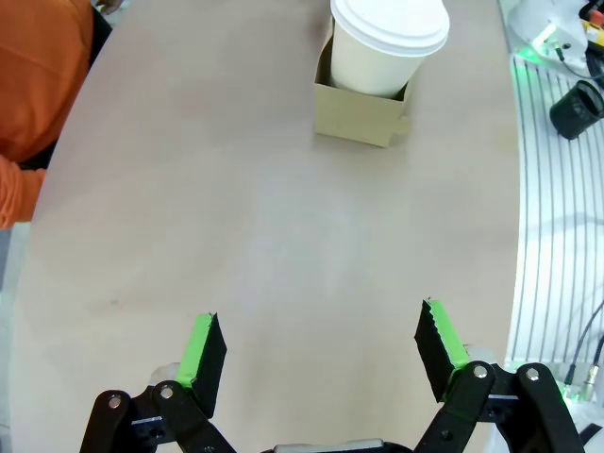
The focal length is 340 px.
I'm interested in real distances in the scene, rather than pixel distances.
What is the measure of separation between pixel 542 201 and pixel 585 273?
0.158 meters

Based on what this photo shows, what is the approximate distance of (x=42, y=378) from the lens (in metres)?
0.320

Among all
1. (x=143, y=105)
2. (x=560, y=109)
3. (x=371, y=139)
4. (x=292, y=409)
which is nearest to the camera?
(x=292, y=409)

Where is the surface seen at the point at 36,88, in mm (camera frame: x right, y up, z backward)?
(-368, 199, -341)

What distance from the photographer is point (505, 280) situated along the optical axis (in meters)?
0.329

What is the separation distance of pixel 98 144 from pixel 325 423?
1.397 feet

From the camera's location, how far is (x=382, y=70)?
23.3 cm

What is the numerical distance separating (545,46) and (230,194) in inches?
30.29

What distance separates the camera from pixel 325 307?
1.090 feet

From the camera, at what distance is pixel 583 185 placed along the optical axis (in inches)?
19.39

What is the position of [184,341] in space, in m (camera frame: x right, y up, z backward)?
(-0.122, -0.114, -0.329)

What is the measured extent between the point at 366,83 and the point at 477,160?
0.608 feet

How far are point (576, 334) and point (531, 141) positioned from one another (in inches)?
14.09

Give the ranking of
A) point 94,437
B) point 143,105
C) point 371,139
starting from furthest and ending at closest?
point 143,105, point 371,139, point 94,437

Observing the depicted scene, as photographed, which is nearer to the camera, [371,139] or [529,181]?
[371,139]

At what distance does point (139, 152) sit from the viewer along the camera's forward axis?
37.6 cm

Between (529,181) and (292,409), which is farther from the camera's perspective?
(529,181)

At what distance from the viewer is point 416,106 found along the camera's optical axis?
0.375 m

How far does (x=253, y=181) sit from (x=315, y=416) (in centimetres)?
25.3

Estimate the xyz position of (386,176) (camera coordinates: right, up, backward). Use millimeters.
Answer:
(91, 59, -358)

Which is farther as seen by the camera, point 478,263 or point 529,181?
point 529,181

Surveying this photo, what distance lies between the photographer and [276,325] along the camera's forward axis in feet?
1.083

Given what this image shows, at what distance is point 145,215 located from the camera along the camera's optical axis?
35.9 centimetres
